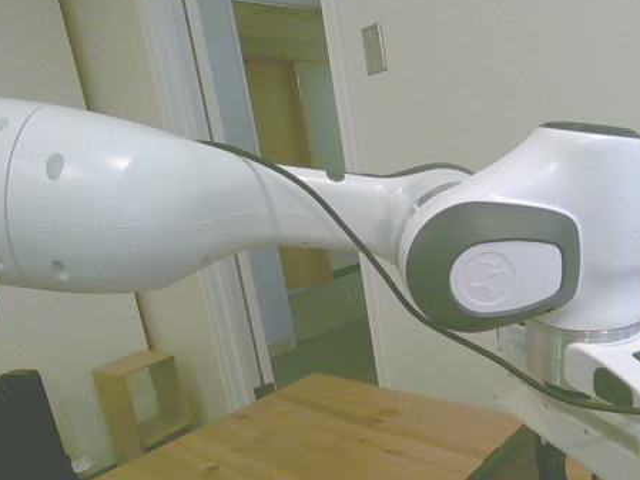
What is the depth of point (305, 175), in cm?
42.3
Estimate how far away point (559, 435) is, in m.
0.45
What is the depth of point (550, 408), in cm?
45.1
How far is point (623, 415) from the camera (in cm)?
36.8
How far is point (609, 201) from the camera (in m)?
0.34
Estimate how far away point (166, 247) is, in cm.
32.6
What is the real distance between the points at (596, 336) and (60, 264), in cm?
32.5
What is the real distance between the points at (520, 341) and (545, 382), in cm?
5.7
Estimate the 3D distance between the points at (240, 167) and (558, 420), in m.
0.31
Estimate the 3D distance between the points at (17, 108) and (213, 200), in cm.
10.9
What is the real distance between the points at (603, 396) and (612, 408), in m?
0.01
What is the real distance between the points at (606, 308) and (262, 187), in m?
0.25
